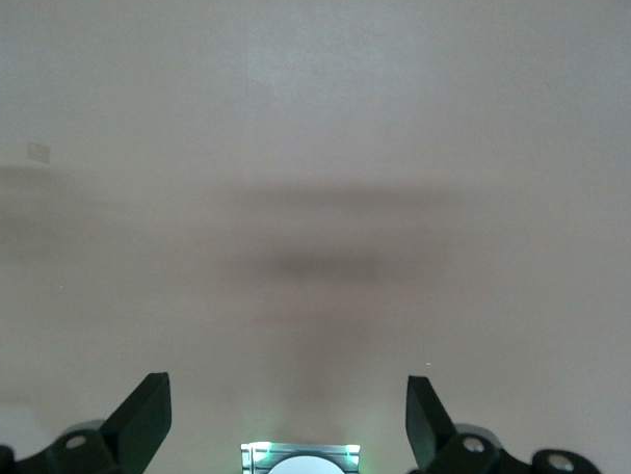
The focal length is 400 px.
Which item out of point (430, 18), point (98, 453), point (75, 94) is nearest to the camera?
point (98, 453)

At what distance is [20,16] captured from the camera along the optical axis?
0.483 metres

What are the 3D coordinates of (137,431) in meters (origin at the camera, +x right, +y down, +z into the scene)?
(-0.054, 0.060, 0.122)

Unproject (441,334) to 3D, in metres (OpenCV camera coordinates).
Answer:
(0.184, 0.143, 0.587)

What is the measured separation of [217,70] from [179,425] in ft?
1.771

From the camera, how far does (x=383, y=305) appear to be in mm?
577

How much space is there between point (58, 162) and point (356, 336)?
47.3 cm

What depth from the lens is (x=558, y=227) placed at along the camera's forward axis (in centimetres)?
53.9

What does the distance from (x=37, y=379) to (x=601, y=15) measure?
92.3 centimetres

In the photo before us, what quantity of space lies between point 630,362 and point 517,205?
31.2cm

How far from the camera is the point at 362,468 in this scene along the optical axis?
0.661 meters

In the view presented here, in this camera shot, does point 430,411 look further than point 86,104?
No

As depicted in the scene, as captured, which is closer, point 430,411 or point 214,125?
point 430,411

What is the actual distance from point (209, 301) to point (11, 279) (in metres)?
0.288

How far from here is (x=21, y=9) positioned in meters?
0.481

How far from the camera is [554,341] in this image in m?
0.586

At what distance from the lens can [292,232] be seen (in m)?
0.550

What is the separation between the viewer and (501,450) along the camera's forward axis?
4.15 inches

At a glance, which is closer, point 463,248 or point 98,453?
point 98,453

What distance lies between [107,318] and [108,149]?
24.8 centimetres

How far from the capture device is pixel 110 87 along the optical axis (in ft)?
1.650

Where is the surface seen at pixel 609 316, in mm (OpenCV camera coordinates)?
(426, 115, 573)

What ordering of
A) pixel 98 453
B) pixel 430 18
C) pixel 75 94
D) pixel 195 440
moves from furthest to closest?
pixel 195 440 → pixel 75 94 → pixel 430 18 → pixel 98 453
